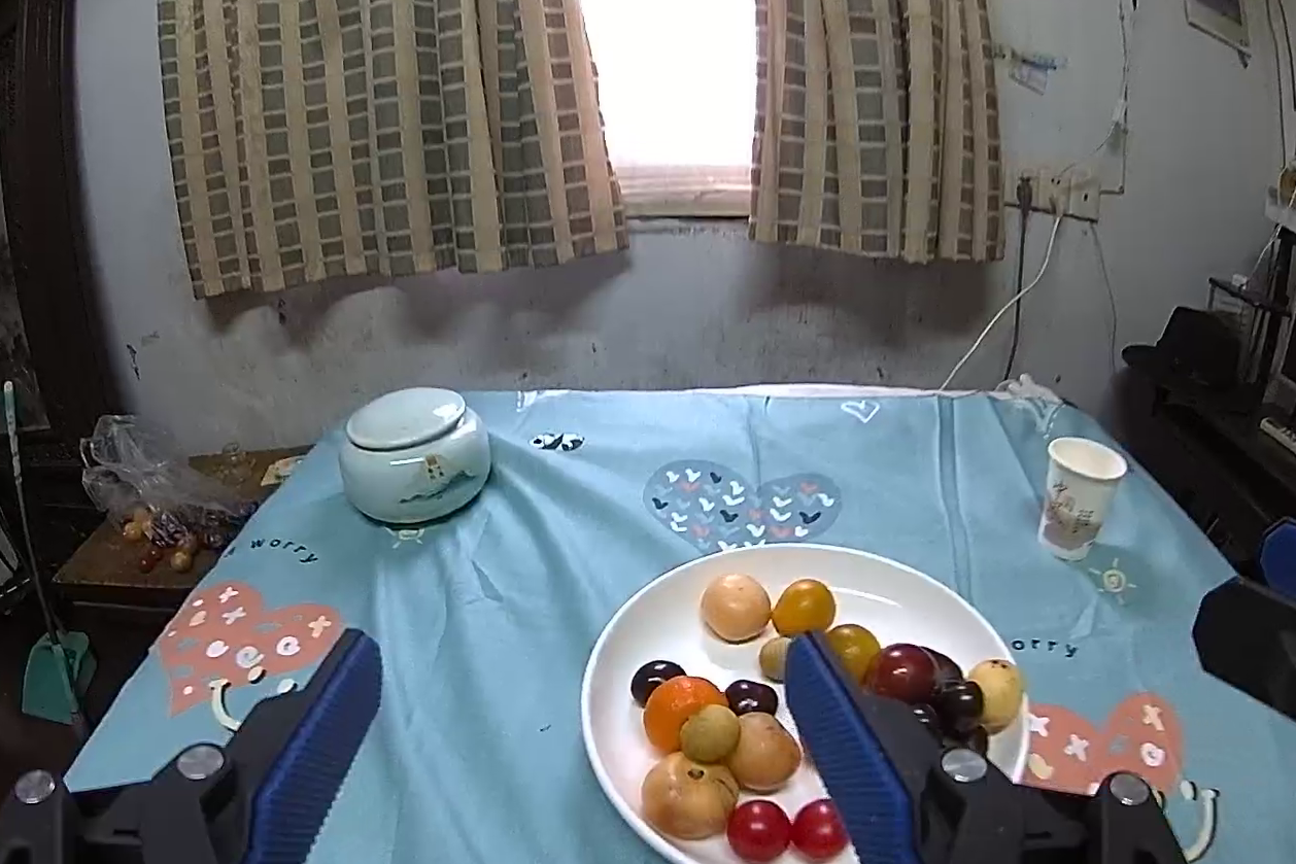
Prompt: Would the centre of the photo get closer to the pale green lidded ceramic jar at pixel x=413, y=455 if the pale green lidded ceramic jar at pixel x=413, y=455 were nudged slightly leftward?
a. yes
b. no
Response: b

Prompt: Is less or more of the pale green lidded ceramic jar at pixel x=413, y=455 found on the photo's right half than on its left half?
a. more
b. less
Response: b

